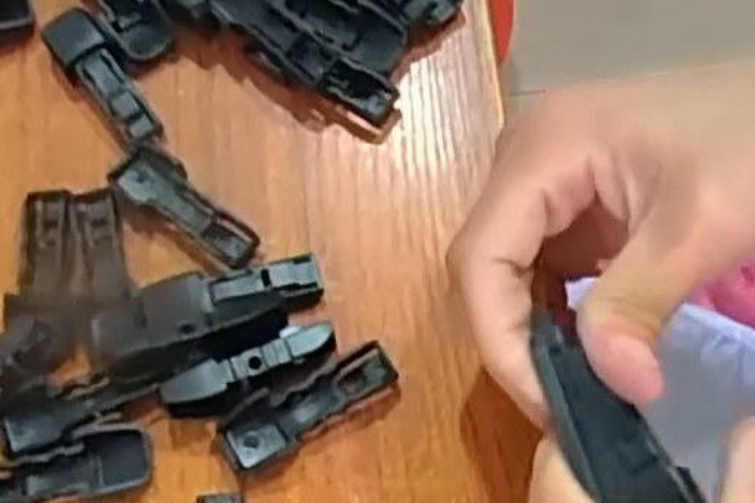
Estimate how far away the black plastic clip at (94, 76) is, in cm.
31.1
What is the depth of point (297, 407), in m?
0.271
